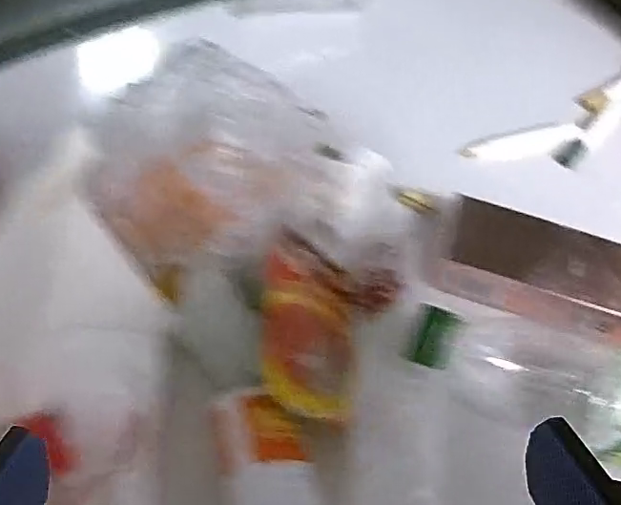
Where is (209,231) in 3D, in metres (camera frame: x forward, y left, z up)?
(0.297, 0.052, 0.011)

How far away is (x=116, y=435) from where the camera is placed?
26.8 cm

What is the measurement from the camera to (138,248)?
309 mm

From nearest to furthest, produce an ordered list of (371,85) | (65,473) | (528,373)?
(65,473)
(528,373)
(371,85)

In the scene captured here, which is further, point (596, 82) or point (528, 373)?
point (596, 82)

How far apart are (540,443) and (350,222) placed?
29.3 centimetres

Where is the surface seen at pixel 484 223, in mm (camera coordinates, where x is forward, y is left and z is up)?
(356, -108, 18)

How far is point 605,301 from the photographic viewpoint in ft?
1.049

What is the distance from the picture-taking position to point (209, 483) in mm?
281

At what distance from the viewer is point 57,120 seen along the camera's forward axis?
0.463 metres

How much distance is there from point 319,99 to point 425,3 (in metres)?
0.220

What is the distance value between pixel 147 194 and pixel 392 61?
1.003 ft

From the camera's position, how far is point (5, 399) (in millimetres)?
258

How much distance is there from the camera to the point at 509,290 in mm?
337

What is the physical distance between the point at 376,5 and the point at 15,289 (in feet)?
1.572

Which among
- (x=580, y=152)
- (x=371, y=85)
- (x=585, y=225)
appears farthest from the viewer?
(x=371, y=85)

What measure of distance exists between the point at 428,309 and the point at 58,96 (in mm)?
380

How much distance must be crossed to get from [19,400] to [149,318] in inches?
3.26

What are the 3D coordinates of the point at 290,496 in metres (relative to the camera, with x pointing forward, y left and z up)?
(0.250, 0.008, -0.110)

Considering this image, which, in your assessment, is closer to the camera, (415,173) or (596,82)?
(415,173)

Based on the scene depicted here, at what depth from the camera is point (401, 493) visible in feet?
0.918

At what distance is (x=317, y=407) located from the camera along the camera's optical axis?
10.61 inches

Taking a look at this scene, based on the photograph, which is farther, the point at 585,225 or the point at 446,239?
the point at 585,225
